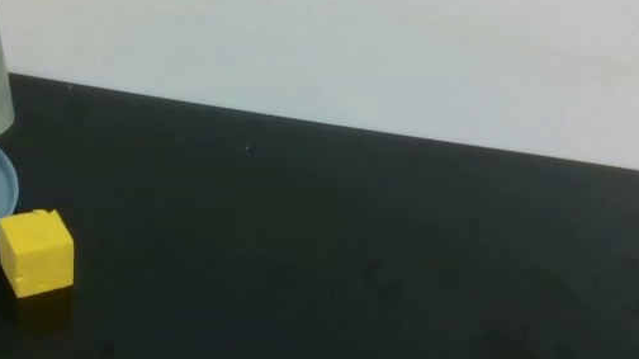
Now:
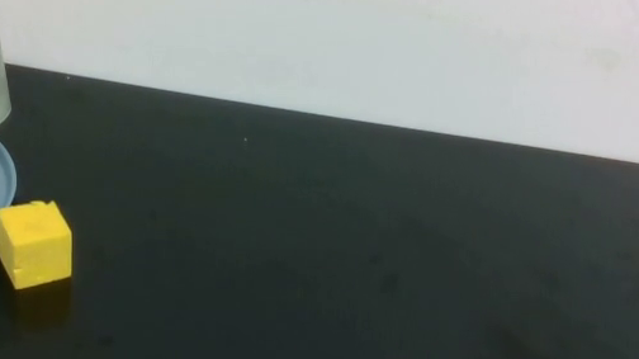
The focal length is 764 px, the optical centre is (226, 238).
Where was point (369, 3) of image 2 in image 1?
[370, 12]
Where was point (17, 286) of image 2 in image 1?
[19, 294]
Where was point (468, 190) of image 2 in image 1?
[470, 199]
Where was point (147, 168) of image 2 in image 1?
[149, 176]
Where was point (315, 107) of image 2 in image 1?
[316, 115]
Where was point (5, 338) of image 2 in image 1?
[7, 346]
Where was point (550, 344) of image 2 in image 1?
[553, 353]
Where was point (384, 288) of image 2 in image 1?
[386, 296]
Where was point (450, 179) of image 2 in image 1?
[452, 187]
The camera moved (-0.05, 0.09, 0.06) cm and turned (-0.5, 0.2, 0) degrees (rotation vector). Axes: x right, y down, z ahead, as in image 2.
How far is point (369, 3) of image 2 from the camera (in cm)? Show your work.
Same point in image 1: (370, 12)
Lens distortion: small
Corrected for the turn = (370, 12) rotated by (0.5, -0.2, 0) degrees = (368, 5)
Shift in y = 5 − 3 = 2 px, too small to triangulate
Depth ≈ 59.8 cm
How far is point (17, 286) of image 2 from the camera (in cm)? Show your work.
Same point in image 1: (19, 294)
Lens distortion: small
Corrected for the turn = (19, 294) rotated by (0.5, -0.2, 0) degrees = (16, 287)
Shift in x = 16 − 17 = -1 px, too small to triangulate
Depth ≈ 45.2 cm
